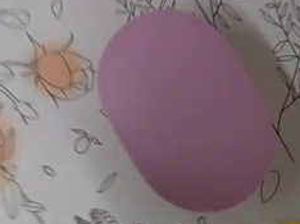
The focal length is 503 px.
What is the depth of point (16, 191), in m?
0.160
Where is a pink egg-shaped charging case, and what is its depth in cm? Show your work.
Location: (185, 109)
Edge pixels: (132, 21), (239, 201)
Span in the image = √((239 − 132)² + (201 − 21)²) = 209 px
True span ≈ 5.8 cm
Distance from the camera = focal length × true span ÷ span in the image = 503 × 5.8 ÷ 209 = 14.0 cm
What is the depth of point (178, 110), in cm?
13.9
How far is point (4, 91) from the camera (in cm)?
16.3
